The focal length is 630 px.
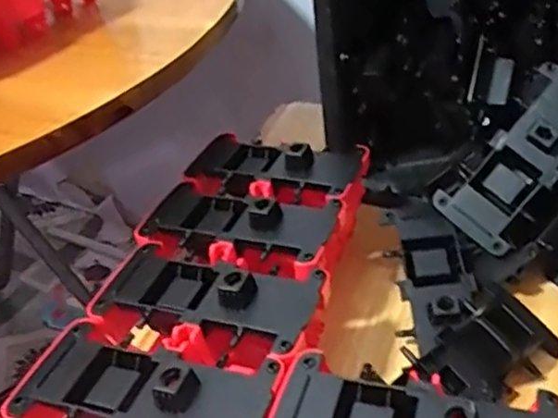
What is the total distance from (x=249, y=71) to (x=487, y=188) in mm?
805

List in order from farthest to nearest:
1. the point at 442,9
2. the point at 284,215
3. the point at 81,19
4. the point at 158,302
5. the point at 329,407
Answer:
the point at 81,19 > the point at 442,9 > the point at 284,215 > the point at 158,302 > the point at 329,407

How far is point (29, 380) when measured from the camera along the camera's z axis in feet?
1.277

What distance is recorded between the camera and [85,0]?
0.651 metres

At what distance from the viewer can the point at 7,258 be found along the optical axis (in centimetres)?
126.5

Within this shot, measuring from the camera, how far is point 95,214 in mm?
1511

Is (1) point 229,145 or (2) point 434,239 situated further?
(1) point 229,145

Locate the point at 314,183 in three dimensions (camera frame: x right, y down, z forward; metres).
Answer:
(0.030, -0.021, 0.528)

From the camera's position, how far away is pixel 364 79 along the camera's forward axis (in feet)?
1.904

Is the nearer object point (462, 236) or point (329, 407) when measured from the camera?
point (329, 407)

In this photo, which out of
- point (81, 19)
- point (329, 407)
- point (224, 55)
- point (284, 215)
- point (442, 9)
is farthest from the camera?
point (224, 55)

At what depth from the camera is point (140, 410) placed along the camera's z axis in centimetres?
36.2

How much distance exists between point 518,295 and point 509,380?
88 mm

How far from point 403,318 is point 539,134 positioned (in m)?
0.182

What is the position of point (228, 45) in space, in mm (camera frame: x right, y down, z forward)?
(-94, -302, 1170)

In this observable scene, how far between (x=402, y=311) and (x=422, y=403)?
6.68 inches

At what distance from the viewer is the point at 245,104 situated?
1330 mm

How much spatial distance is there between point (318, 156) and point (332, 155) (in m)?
0.012

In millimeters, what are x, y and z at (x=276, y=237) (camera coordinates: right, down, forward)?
(-2, 21, 477)

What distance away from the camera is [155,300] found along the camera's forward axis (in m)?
0.440

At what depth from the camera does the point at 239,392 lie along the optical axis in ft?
1.201

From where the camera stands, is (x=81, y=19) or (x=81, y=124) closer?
(x=81, y=124)

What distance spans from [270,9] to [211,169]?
1.940 ft
